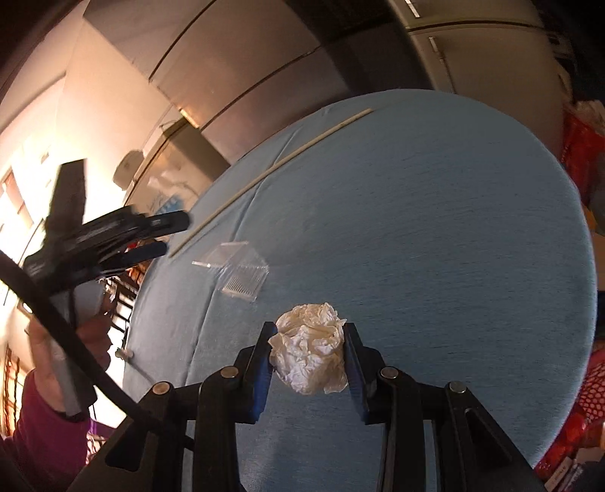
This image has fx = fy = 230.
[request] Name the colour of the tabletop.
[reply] Blue
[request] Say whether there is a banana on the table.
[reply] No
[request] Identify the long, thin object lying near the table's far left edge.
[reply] A thin wooden stick
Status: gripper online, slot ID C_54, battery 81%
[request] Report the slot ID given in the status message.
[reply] C_54
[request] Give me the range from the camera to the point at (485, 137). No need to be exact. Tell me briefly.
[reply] Close to 7 inches.
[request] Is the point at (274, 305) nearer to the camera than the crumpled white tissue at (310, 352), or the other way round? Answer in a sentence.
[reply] The crumpled white tissue at (310, 352) is in front.
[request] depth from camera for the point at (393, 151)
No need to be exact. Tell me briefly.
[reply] About 10 inches.
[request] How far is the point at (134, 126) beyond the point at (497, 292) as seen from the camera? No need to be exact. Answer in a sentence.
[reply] The point at (134, 126) is farther by 50 inches.
